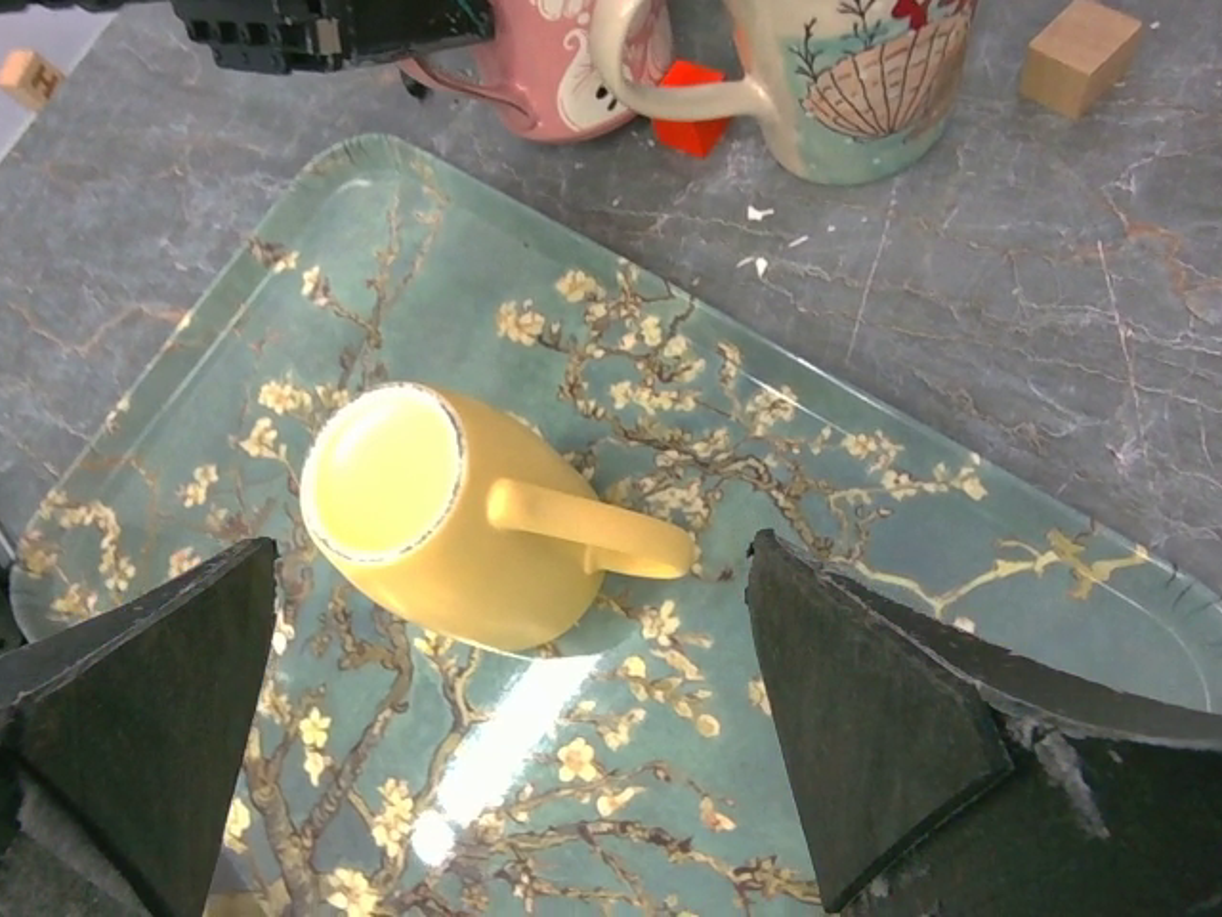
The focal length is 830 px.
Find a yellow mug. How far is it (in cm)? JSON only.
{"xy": [464, 526], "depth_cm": 23.5}
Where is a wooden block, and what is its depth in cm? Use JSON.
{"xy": [1081, 52], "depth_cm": 29.1}
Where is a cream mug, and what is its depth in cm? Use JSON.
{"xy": [852, 62], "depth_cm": 26.6}
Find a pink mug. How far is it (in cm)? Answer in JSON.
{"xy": [543, 86], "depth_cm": 32.7}
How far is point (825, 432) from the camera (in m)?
0.302
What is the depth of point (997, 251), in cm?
30.5
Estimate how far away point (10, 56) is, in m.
0.604
